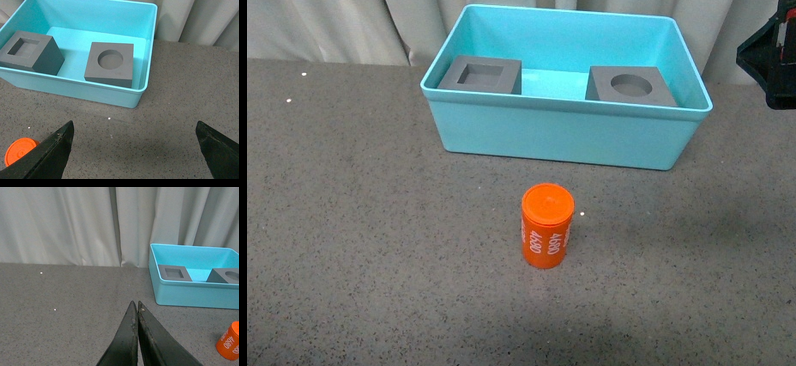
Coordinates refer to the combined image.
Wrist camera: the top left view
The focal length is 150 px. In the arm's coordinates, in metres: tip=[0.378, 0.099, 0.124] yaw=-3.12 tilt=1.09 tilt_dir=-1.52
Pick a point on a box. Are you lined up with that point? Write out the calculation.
Box: at (137, 97)
Where the gripper would land, going straight down: (127, 163)
Offset right in the picture: about 0.019 m
Offset up in the picture: about 0.099 m
Picture right, in the arm's axes = (cos(yaw), sin(yaw)) = (cos(-3.12), sin(-3.12)) = (-1.000, -0.022)
Picture up, in the arm's axes = (-sin(yaw), cos(yaw)) = (0.022, -1.000)
Move = offset right * picture right + offset up * picture up = 0.019 * (-1.000, -0.022) + 0.099 * (0.022, -1.000) = (-0.017, -0.099) m
Target = tip + move = (0.378, 0.099) + (-0.017, -0.099) = (0.361, 0.000) m
Length of the move = sqrt((-0.017)^2 + (-0.099)^2) = 0.100 m
Lined up (within 0.02 m)? 0.100 >= 0.02, so no
